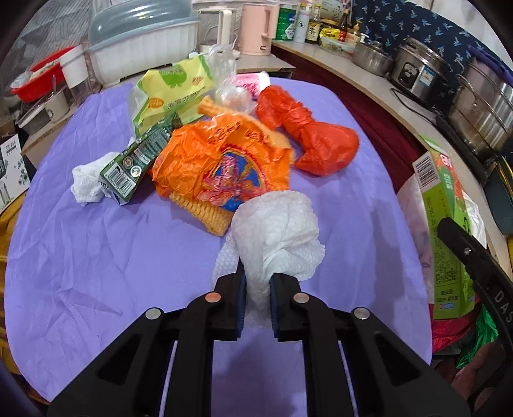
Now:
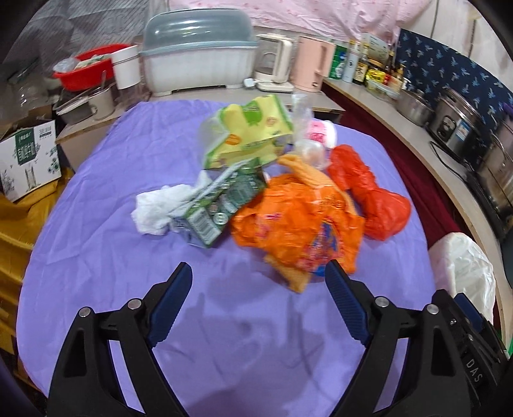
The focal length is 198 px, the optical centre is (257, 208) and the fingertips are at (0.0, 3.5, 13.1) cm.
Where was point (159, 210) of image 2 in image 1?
[92, 179]
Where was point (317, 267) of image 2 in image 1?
[227, 200]
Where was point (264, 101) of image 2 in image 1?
[189, 63]
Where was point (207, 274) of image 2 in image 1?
[132, 229]
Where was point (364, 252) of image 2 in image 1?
[306, 191]
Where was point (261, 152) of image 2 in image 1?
[189, 111]
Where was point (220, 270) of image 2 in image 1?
[144, 223]
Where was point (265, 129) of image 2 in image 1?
[191, 88]
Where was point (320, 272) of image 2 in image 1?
[231, 207]
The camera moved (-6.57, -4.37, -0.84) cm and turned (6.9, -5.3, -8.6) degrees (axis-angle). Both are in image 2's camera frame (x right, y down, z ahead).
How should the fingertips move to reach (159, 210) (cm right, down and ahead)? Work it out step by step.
In image 1: (92, 179)
Lens distortion: too large to triangulate
Estimated depth ~ 20.0 cm
Right of the camera ~ -10.8 cm
Down from the camera ~ 0.3 cm
Offset = (right, down, depth) - fingertips = (-10.8, 0.3, 20.0) - (0.0, 3.5, 13.1) = (-10.8, -3.2, 6.9) cm
Between the fingers? no
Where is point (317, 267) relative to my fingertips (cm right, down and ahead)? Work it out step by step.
In image 1: (227, 200)
Lens distortion: small
Without the rotation = (227, 200) rotated by (-6.9, 5.3, 8.6) degrees = (245, 221)
Parallax in x = 245 - 317 = -72 px
Pixels from centre = 245 - 257 = -12 px
Depth = (focal length * move right - pixels from centre * move ahead) / parallax = (198 * (-6.57) - (-12) * (-0.84)) / (-72) = (-1300.86 - 10.08) / (-72) = -1310.94 / (-72) = 18.2 cm
Right of the camera ~ 5.9 cm
Down from the camera ~ 5.8 cm
Offset = (right, down, depth) - fingertips = (5.9, 5.8, 18.2) - (0.0, 3.5, 13.1) = (5.9, 2.3, 5.1) cm
Between the fingers? no
